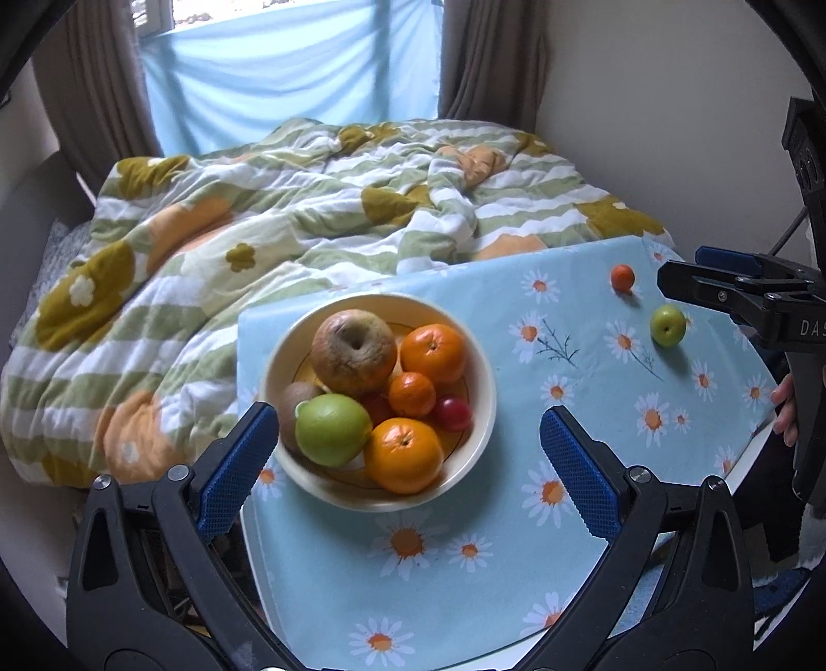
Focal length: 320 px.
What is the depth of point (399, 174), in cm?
84.0
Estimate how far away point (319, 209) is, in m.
0.679
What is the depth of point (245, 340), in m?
0.312
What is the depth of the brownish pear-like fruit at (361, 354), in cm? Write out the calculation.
True size ≈ 6.7 cm
Opposite edges: (313, 341), (395, 363)
Size in the image = √((395 − 313)² + (363 − 341)²) = 85 px
Depth = focal length × true size / size in the image = 320 × 6.7 / 85 = 25.2 cm
